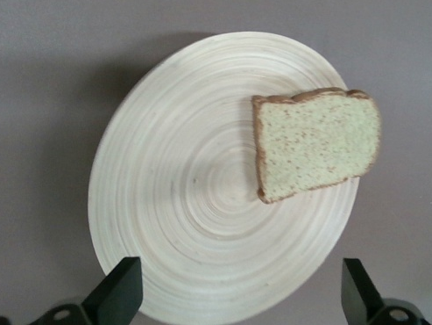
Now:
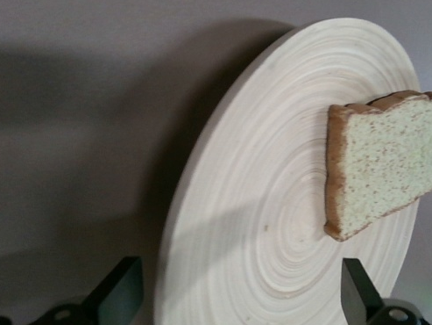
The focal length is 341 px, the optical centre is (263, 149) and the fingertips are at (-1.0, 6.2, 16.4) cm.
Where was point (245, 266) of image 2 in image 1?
[174, 204]
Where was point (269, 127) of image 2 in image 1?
[188, 107]
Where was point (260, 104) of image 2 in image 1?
[171, 90]
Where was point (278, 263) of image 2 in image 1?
[208, 209]
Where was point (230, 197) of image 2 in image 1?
[154, 152]
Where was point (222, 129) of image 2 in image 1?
[130, 105]
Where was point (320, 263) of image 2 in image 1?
[253, 220]
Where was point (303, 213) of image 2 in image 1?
[234, 177]
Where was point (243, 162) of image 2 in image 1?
[164, 130]
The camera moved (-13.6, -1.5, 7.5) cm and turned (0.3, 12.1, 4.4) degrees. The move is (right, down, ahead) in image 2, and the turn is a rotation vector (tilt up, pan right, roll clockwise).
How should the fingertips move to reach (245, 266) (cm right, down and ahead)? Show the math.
Match in image 1: (174, 204)
Lens distortion: small
With the camera's turn undone = (174, 204) rotated by (-0.3, -12.1, -4.4) degrees = (96, 221)
Shift in x = 96 - 245 = -149 px
Pixels from centre = 96 - 263 = -167 px
Depth = (focal length · move right - pixels from centre · move ahead) / shift = (341 · (-13.6) - (-167) · 7.5) / (-149) = (-4637.6 - (-1252.5)) / (-149) = -3385.1 / (-149) = 22.7 cm
Right of the camera = (x - centre x) · depth / focal length = (245 - 263) · 22.7 / 341 = -1.2 cm
Down from the camera = (y - centre y) · depth / focal length = (266 - 149) · 22.7 / 341 = 7.8 cm
From the fingertips = (right, down, depth) - fingertips = (-1.2, 7.8, 22.7) - (-1.0, 6.2, 16.4) = (-0.2, 1.6, 6.3) cm
If I closed now, would that point be between the fingertips? no
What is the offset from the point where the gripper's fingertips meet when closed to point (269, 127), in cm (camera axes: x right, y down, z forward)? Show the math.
Match in image 1: (188, 107)
Lens distortion: small
With the camera's turn undone = (188, 107) rotated by (-0.3, -12.1, -4.4) degrees = (104, 115)
Shift in x = 104 - 269 = -165 px
Pixels from centre = 104 - 263 = -159 px
Depth = (focal length · move right - pixels from centre · move ahead) / shift = (341 · (-13.6) - (-159) · 7.5) / (-165) = (-4637.6 - (-1192.5)) / (-165) = -3445.1 / (-165) = 20.9 cm
Right of the camera = (x - centre x) · depth / focal length = (269 - 263) · 20.9 / 341 = 0.4 cm
Down from the camera = (y - centre y) · depth / focal length = (127 - 149) · 20.9 / 341 = -1.3 cm
From the fingertips = (right, down, depth) - fingertips = (0.4, -1.3, 20.9) - (-1.0, 6.2, 16.4) = (1.4, -7.5, 4.5) cm
If I closed now, would that point be between the fingertips? no
